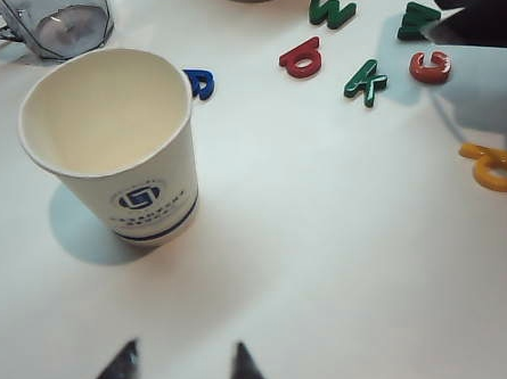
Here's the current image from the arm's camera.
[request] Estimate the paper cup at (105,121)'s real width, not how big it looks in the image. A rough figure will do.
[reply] I'd put it at 9 centimetres.
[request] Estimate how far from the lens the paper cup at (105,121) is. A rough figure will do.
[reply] 26 centimetres or so.
